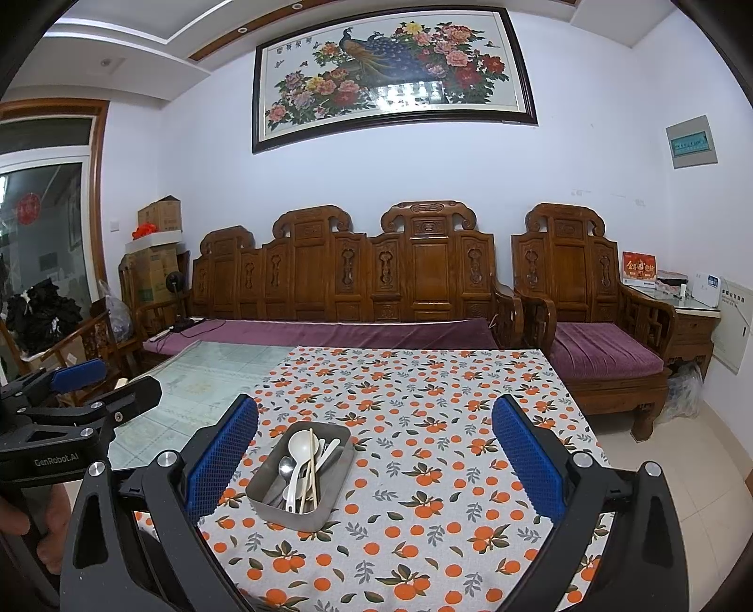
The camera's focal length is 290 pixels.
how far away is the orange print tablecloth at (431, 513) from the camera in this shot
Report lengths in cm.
35.6 cm.
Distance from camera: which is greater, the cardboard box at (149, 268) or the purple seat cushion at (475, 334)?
The cardboard box.
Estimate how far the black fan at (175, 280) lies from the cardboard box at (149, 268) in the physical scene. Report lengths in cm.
26.4 cm.
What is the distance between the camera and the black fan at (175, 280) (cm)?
167.0 cm.
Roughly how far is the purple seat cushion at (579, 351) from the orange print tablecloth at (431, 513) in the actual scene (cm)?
94.7 cm.
